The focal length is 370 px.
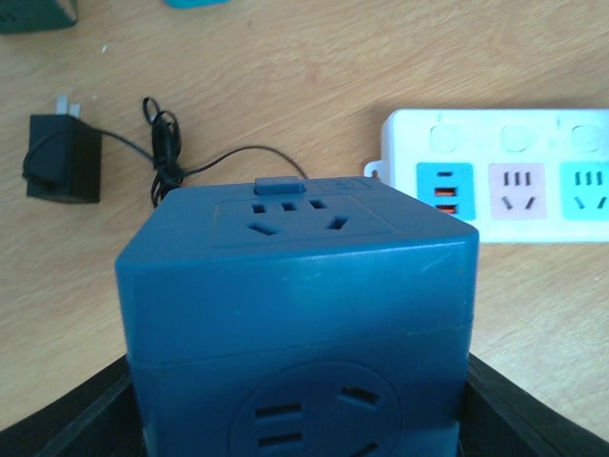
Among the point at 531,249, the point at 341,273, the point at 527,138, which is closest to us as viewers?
the point at 341,273

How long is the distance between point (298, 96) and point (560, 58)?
0.18 meters

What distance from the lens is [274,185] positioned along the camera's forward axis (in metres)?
0.09

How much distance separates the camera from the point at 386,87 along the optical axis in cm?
24.8

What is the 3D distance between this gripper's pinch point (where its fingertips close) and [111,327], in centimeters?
18.9

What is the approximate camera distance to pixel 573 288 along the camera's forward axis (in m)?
0.24

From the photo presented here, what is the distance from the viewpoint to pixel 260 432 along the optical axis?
62mm

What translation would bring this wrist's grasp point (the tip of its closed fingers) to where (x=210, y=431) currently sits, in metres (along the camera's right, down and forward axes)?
(-0.015, 0.000, -0.035)

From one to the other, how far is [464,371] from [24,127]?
0.969 feet

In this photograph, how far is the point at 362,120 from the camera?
0.808 feet

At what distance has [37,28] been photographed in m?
0.25

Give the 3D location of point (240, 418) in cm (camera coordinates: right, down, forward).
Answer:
(-1.0, 3.1, 6.0)

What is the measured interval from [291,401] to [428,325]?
26 mm

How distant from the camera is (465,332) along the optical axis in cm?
6.3

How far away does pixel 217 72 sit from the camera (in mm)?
249

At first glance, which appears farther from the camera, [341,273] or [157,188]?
[157,188]

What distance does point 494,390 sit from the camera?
2.50 inches

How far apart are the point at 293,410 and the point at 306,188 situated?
5.2 centimetres

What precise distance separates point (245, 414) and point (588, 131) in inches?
9.82

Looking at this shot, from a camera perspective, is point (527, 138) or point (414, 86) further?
point (414, 86)

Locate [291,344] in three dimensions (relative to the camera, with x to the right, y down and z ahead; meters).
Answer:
(-0.002, 0.018, 0.058)

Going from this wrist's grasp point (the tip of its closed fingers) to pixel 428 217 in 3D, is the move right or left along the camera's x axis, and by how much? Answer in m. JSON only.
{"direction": "right", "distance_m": 0.023}

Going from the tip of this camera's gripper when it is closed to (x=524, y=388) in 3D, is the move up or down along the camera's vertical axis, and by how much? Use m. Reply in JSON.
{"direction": "down", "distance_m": 0.069}

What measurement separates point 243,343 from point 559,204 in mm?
223

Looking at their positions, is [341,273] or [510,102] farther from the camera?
[510,102]

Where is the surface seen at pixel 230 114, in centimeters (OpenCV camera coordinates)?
(-4.7, -7.4, 24.7)

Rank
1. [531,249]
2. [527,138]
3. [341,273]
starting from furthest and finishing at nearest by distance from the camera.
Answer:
[531,249], [527,138], [341,273]
